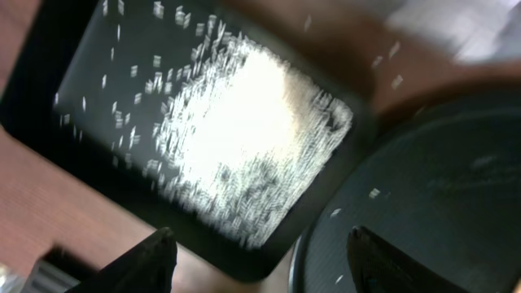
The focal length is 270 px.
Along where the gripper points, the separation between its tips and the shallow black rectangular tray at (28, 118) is 6.1 in.
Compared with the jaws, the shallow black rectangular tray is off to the left.
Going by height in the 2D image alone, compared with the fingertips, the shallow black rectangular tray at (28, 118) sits higher.
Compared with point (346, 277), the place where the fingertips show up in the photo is higher.
